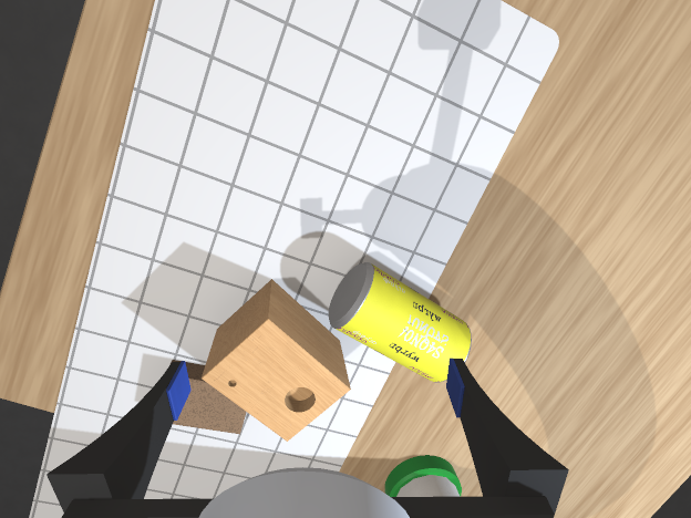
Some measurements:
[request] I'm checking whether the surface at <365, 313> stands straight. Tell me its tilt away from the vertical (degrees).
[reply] 86
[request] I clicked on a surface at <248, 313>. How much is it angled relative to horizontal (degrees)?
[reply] 90
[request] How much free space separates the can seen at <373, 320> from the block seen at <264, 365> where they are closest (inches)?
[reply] 0.7
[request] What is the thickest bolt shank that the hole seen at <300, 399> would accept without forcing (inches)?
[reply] 1.0
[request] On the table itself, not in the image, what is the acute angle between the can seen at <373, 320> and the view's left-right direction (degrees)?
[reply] 35
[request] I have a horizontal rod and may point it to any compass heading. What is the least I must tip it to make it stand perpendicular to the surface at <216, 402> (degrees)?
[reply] 90
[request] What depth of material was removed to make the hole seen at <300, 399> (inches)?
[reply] 0.6
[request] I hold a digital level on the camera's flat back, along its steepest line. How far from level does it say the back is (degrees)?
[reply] 22
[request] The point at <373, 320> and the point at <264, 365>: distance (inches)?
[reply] 3.8
